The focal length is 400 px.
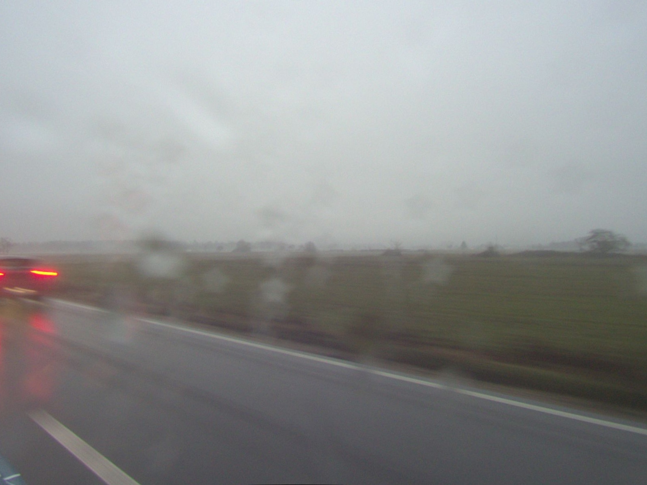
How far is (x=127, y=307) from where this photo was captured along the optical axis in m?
11.8

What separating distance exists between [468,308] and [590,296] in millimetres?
9931

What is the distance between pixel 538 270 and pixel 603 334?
1589 inches

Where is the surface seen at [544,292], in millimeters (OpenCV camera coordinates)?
(12838, 2828, 24349)

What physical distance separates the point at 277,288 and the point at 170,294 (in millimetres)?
6826

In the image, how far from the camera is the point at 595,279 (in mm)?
34119

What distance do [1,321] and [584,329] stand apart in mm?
16130

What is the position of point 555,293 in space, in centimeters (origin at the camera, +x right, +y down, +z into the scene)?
(1327, 283, 2407)

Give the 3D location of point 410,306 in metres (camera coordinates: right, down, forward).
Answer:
(3.78, 2.71, 17.85)

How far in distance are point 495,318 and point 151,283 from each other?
26.3m

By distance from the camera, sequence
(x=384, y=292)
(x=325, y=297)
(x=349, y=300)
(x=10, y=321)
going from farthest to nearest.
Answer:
(x=384, y=292)
(x=325, y=297)
(x=349, y=300)
(x=10, y=321)

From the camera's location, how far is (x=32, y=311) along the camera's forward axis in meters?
9.09

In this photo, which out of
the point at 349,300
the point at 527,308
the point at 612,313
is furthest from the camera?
the point at 349,300

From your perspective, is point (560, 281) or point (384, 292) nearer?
point (384, 292)

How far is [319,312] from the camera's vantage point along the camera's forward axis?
54.6 ft

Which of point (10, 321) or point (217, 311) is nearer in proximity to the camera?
point (10, 321)

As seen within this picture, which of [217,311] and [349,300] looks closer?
[217,311]

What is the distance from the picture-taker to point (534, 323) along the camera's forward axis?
554 inches

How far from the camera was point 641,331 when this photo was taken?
12.4 metres

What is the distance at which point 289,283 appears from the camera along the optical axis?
1242 inches

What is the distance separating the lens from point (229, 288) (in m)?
26.9

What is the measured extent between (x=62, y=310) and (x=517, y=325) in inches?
524

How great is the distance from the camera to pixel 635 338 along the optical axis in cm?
1162
